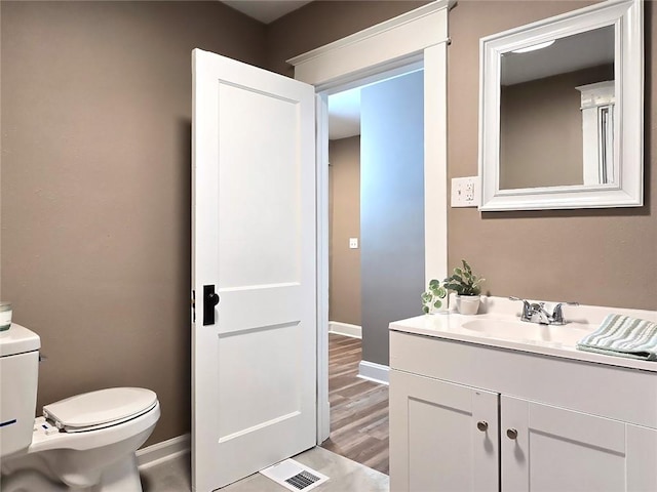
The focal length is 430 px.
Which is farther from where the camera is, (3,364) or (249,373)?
(249,373)

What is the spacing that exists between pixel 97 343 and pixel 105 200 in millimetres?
658

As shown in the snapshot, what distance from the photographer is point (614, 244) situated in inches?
59.4

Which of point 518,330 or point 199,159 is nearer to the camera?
point 518,330

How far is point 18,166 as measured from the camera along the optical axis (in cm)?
175

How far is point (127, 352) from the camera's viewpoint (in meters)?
2.08

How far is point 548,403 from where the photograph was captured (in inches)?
48.5

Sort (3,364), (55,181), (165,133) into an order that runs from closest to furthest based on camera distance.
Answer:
(3,364)
(55,181)
(165,133)

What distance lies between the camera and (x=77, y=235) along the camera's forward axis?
1.91 metres

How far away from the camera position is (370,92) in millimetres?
3594

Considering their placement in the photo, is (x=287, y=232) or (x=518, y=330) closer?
(x=518, y=330)

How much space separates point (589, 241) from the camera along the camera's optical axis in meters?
1.56

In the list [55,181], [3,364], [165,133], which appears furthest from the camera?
[165,133]

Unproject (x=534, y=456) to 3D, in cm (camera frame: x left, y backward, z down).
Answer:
(-60, -126, 61)

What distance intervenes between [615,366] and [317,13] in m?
2.21

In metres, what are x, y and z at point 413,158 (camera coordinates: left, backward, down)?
(-0.64, -3.30, -0.67)

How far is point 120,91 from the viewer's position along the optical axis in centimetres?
205

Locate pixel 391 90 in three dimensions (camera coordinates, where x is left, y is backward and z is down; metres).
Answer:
(-0.50, -3.45, -1.24)

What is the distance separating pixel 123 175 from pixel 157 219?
10.4 inches

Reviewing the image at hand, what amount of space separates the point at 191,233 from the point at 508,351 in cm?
150

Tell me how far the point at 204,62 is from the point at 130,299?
3.82ft

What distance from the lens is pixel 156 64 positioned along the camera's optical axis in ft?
7.15

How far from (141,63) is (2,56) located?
0.57 meters
